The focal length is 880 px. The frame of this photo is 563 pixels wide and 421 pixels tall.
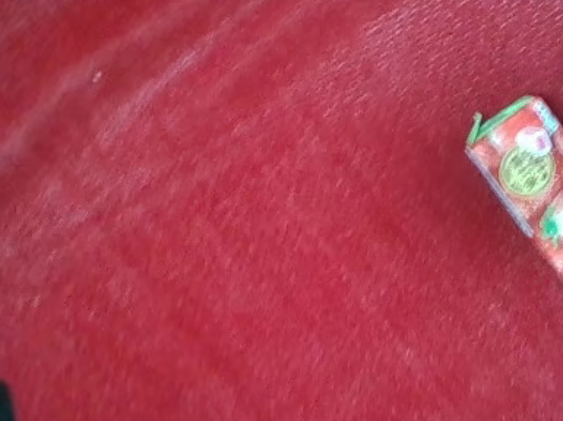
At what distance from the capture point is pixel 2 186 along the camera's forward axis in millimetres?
324

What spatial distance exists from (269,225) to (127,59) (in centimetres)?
7.7

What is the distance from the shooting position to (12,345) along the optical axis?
33.4 cm

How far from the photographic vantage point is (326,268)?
1.078 feet

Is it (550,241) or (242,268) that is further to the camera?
(242,268)

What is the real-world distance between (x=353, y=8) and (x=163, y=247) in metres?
0.11

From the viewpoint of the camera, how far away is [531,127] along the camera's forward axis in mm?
302

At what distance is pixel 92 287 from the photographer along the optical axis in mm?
330

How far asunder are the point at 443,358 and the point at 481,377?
17mm

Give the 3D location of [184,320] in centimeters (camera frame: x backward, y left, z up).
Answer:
(-33.2, 3.6, -4.1)

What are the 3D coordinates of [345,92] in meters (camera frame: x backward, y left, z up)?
(-0.318, -0.023, 0.042)

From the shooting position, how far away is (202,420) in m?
0.34

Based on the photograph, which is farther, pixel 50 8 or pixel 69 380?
pixel 69 380

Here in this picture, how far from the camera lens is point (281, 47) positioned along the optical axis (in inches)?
12.42

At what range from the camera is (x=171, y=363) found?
0.34 meters

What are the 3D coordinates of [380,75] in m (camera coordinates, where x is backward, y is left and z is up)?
(-0.317, -0.036, 0.049)

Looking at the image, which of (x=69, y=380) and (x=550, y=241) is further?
(x=69, y=380)

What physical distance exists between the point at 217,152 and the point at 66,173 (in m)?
0.05

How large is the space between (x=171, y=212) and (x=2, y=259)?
62 mm

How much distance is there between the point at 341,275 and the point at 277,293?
2.5cm

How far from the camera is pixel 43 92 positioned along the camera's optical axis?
0.32 m
